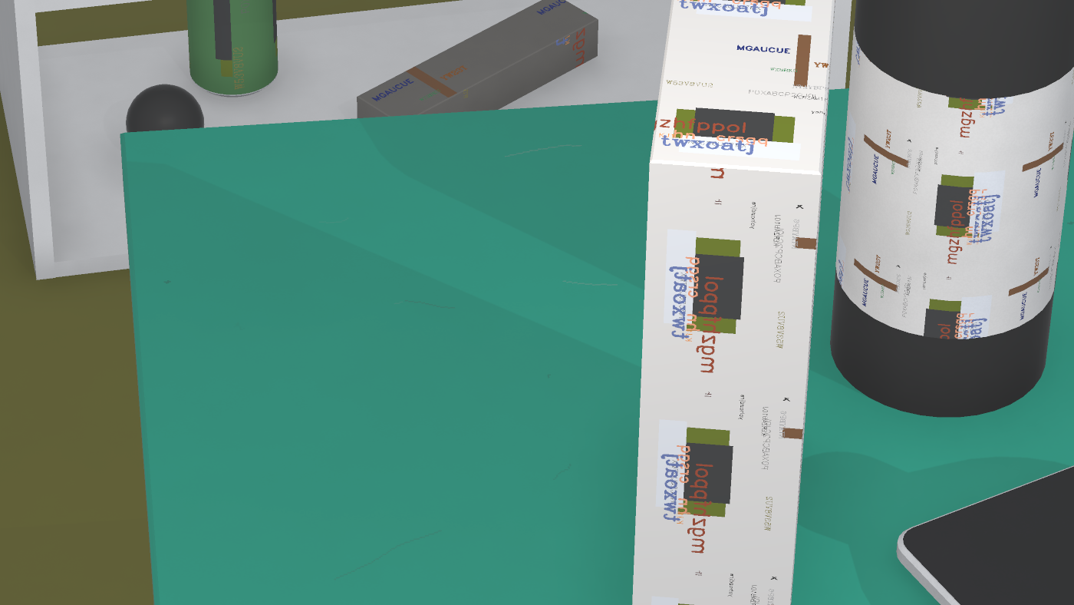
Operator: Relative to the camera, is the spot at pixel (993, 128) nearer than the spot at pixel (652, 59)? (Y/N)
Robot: Y.
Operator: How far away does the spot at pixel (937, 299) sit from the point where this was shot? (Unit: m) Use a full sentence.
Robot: From the lens, the spot at pixel (937, 299) is about 1.54m away.
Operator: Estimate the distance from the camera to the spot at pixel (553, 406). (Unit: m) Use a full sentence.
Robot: Looking through the camera, the spot at pixel (553, 406) is about 1.58m away.
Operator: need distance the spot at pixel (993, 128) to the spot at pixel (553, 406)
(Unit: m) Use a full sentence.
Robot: distance from the spot at pixel (993, 128) to the spot at pixel (553, 406) is roughly 0.22m
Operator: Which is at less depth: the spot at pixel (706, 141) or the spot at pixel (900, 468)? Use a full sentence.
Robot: Of the spot at pixel (706, 141) and the spot at pixel (900, 468), the camera is closer to the spot at pixel (706, 141).
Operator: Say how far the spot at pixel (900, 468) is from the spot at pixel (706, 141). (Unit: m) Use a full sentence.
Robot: The vector from the spot at pixel (900, 468) to the spot at pixel (706, 141) has a length of 0.34m.
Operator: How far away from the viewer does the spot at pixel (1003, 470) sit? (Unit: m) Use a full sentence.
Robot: The camera depth at the spot at pixel (1003, 470) is 1.55m.
